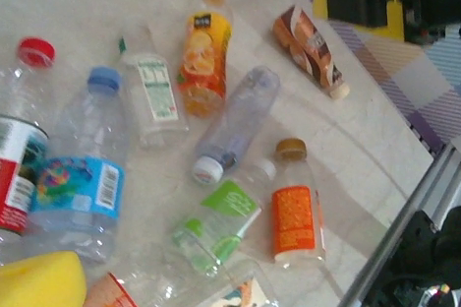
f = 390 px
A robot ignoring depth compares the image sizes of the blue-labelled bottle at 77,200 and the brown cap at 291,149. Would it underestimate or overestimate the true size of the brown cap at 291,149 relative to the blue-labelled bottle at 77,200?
Underestimate
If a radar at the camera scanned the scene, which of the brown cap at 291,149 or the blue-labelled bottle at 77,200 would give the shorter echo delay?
The blue-labelled bottle
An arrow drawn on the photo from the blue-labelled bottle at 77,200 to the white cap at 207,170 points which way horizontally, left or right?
Right
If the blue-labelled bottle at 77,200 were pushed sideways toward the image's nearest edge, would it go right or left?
Left
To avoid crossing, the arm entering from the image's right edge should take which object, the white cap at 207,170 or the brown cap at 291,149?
The brown cap
